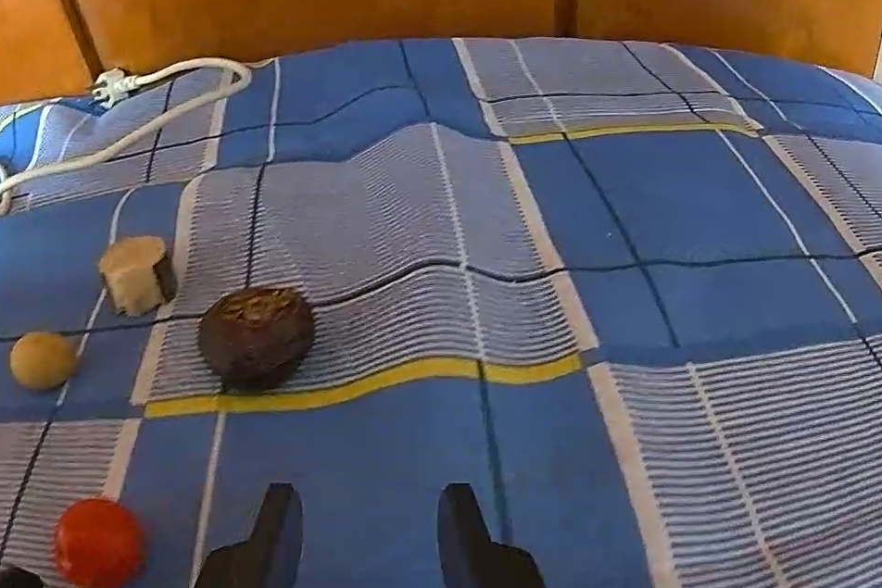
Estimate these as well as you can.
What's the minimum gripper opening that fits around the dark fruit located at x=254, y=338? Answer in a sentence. Width-wise, the dark fruit located at x=254, y=338 comes in at 4.3 centimetres.
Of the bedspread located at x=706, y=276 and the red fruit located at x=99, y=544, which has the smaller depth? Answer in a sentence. Checking the bedspread against the red fruit located at x=99, y=544, the one with less depth is the red fruit.
